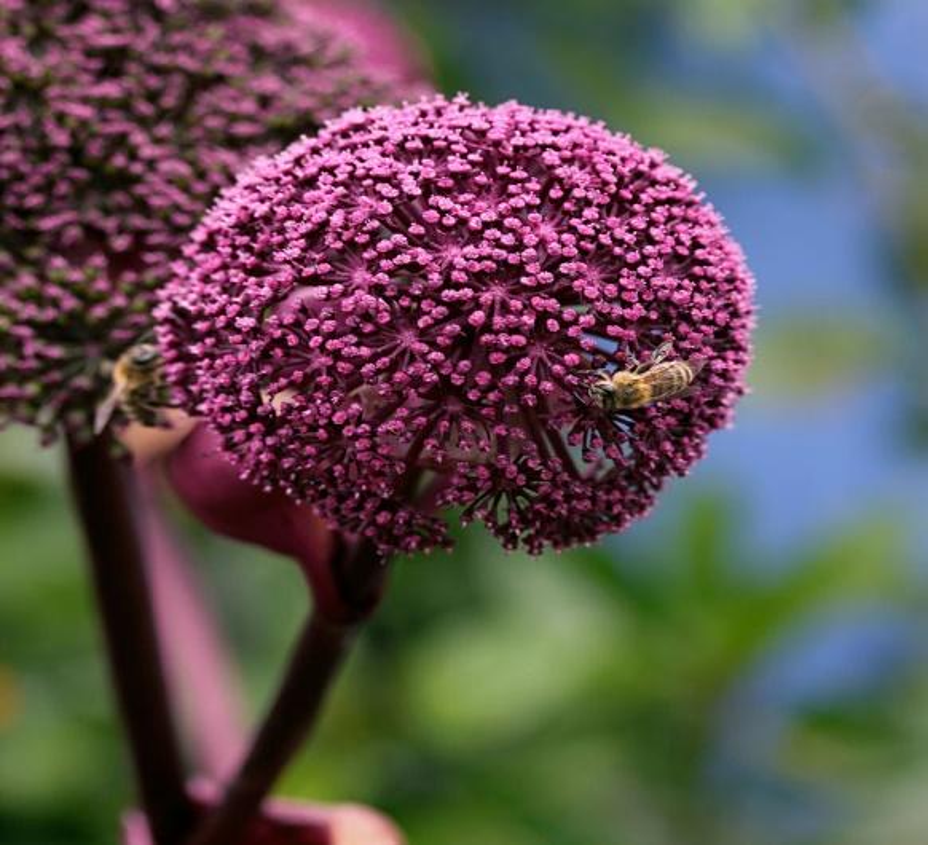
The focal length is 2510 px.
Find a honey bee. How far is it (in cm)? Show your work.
Pixel: (644, 381)
Edge pixels: (592, 399), (702, 362)
Span in the image = √((702 − 592)² + (399 − 362)²) = 116 px
True span ≈ 1.4 cm
Depth = focal length × true span / span in the image = 2510 × 1.4 / 116 = 30.3 cm
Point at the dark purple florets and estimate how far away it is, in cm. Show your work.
Pixel: (456, 322)
Edge pixels: (160, 322), (748, 322)
Span in the image = 748 − 160 = 588 px
True span ≈ 7.3 cm
Depth = focal length × true span / span in the image = 2510 × 7.3 / 588 = 31.2 cm
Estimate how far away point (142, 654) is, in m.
0.399
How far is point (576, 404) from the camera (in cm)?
30.7
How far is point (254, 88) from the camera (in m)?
0.393
